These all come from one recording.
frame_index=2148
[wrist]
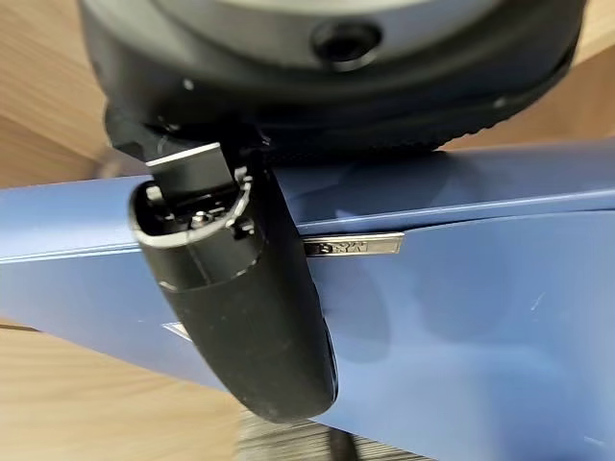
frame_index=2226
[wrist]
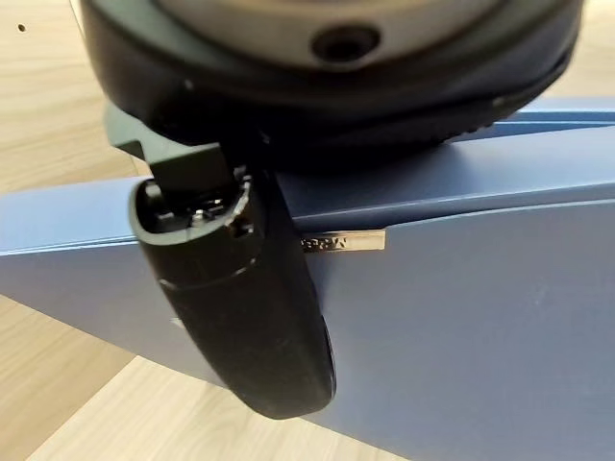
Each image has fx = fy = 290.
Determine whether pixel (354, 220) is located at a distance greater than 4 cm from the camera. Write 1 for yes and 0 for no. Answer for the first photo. 1
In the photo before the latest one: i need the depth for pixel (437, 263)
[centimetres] 10.3
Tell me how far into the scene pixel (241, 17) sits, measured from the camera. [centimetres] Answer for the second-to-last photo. 4.2
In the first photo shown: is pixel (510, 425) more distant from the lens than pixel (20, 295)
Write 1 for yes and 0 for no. 1
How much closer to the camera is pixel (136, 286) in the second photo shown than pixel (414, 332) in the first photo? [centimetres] 2.2
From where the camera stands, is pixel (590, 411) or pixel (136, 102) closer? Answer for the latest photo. pixel (136, 102)
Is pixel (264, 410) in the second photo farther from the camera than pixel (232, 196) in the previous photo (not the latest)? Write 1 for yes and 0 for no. 1
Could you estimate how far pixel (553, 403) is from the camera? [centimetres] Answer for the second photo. 12.6
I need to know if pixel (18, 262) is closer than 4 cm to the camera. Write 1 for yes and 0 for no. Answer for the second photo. 0
